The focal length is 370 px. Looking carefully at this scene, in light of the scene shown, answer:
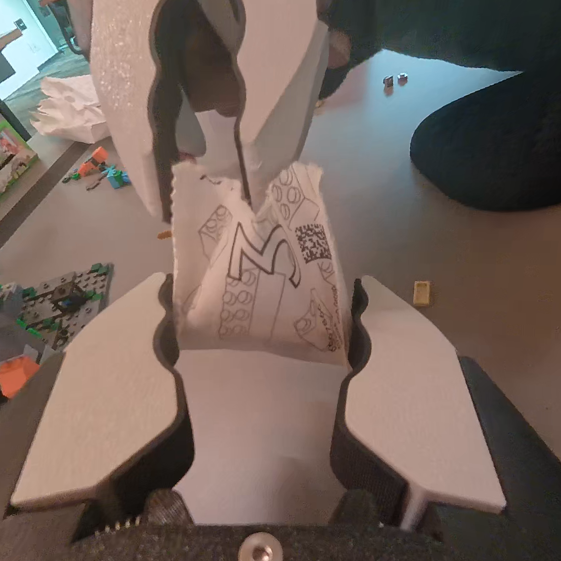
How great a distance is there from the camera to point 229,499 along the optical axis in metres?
0.158

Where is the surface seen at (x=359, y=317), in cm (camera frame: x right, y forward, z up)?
(2.2, 10.3, -1.1)

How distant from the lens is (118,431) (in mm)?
67

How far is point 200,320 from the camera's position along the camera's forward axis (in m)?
0.107

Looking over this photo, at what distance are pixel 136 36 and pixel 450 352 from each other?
0.129m

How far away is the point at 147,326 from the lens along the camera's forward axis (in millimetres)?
94

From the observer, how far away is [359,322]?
0.334 ft

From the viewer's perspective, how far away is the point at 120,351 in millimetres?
86

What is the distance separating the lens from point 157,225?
1.090ft

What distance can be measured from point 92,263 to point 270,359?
206 mm

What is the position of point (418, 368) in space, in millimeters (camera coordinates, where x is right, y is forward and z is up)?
(32, 86, -21)

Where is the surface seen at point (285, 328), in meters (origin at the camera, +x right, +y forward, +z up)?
(0.001, 0.107, -0.015)

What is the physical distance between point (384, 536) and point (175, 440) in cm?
3.9

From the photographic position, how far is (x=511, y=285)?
0.196 metres

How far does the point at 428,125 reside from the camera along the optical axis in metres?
0.289
